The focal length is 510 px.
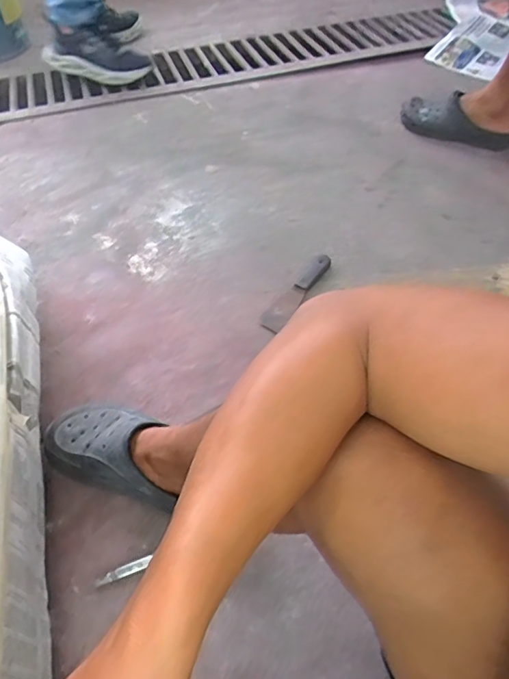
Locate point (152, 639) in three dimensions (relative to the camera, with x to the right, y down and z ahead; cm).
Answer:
(-4.6, 13.4, 22.7)

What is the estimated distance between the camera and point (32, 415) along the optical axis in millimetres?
672

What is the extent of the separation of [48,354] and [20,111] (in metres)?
0.815

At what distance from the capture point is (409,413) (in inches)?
10.95

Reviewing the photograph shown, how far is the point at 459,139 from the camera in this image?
4.414ft

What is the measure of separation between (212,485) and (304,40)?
70.70 inches

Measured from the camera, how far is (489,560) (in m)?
0.307

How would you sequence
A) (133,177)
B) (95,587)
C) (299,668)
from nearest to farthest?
(299,668) < (95,587) < (133,177)

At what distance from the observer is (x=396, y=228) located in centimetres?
105.6

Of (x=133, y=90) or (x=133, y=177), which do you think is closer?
(x=133, y=177)

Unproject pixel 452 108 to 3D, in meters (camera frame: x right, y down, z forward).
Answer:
(0.505, -0.589, 1.290)

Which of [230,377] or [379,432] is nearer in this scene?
[379,432]

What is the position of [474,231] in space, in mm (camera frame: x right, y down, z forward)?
(462, -226, 1062)

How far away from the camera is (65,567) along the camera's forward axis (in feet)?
2.123

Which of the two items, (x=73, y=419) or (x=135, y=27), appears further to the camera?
(x=135, y=27)

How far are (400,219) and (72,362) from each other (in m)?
0.715

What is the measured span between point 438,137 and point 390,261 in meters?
0.564

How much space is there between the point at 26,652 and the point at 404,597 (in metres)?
0.380

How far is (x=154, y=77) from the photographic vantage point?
141.6 cm

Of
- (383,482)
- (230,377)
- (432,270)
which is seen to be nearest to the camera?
(383,482)

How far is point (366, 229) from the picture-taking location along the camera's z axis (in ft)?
3.436

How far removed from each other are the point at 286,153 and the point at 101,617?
1.091m

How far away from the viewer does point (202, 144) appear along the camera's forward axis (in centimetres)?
128.2
